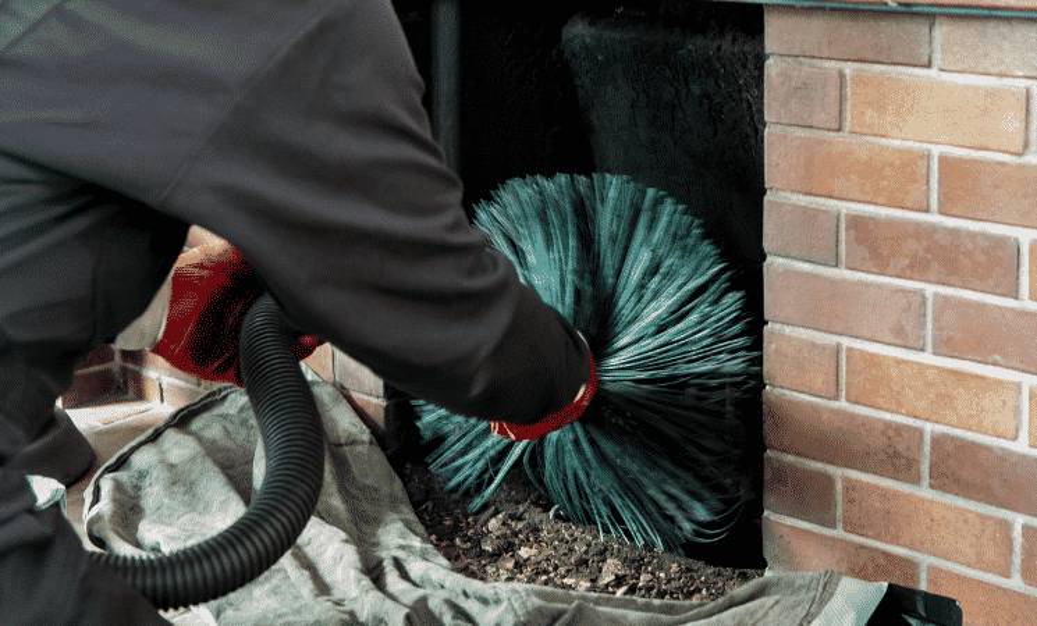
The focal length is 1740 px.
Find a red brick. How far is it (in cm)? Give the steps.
Pixel: (937, 111)
Edges: (849, 99), (1025, 123)
Size in the image = √((1025 - 849)² + (123 - 99)²) = 178 px
True size ≈ 17.3 cm
Depth = focal length · true size / size in the image = 1740 · 17.3 / 178 = 169.1 cm
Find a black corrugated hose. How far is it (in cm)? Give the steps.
Pixel: (274, 493)
Edges: (194, 604), (286, 320)
Size in the image = √((286 - 194)² + (604 - 320)²) = 299 px
True size ≈ 26.0 cm
Depth = focal length · true size / size in the image = 1740 · 26.0 / 299 = 151.3 cm
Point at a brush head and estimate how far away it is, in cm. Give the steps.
Pixel: (638, 355)
Edges: (593, 177), (652, 544)
Size in the image = √((652 - 593)² + (544 - 177)²) = 372 px
True size ≈ 42.8 cm
Depth = focal length · true size / size in the image = 1740 · 42.8 / 372 = 200.2 cm
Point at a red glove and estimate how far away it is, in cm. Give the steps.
Pixel: (212, 313)
Edges: (210, 244), (215, 380)
Size in the image = √((215 - 210)² + (380 - 244)²) = 136 px
True size ≈ 14.3 cm
Depth = focal length · true size / size in the image = 1740 · 14.3 / 136 = 183.0 cm
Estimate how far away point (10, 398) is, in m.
1.37
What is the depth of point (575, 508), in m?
2.11
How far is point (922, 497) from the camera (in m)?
1.81
